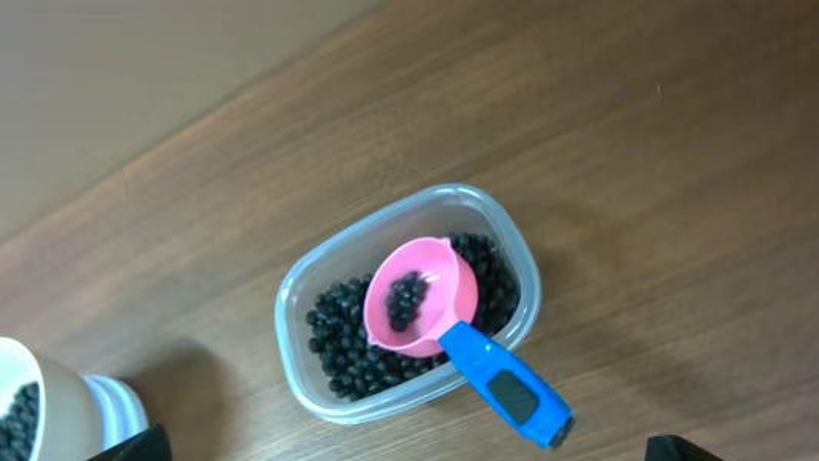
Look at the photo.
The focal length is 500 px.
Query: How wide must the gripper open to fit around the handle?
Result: 2.6 cm
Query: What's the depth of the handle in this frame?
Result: 22.7 cm
